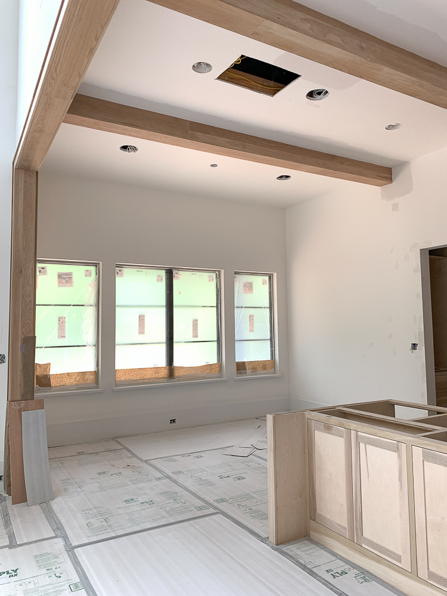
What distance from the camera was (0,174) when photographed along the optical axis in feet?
13.1

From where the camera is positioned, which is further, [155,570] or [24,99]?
[24,99]

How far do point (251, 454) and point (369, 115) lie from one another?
360 centimetres

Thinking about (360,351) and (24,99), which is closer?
(24,99)

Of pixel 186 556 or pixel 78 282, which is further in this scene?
pixel 78 282

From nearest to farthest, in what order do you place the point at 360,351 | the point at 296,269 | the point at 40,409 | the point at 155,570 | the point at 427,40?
1. the point at 155,570
2. the point at 427,40
3. the point at 40,409
4. the point at 360,351
5. the point at 296,269

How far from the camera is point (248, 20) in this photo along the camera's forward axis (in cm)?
235

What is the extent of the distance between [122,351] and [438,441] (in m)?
4.44

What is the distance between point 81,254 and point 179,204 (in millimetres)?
1573

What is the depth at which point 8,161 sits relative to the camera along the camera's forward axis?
402 centimetres

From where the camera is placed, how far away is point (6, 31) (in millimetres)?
4109

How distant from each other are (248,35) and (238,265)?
4.37 meters

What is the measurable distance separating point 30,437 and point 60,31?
3.07 meters

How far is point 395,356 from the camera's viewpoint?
5.36 m

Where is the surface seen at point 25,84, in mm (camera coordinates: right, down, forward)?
(-1472, -1588, 3291)

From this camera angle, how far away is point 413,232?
515 centimetres

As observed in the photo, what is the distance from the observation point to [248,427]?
6047 mm

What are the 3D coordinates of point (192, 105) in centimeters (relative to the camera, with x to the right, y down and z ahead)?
(-27, -169, 387)

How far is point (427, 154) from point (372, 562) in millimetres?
4288

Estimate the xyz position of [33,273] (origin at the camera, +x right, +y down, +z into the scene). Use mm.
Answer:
(-1716, -224, 3992)

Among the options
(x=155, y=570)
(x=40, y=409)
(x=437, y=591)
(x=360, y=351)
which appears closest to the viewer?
(x=437, y=591)

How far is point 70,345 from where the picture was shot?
18.1 ft

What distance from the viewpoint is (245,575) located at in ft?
7.93
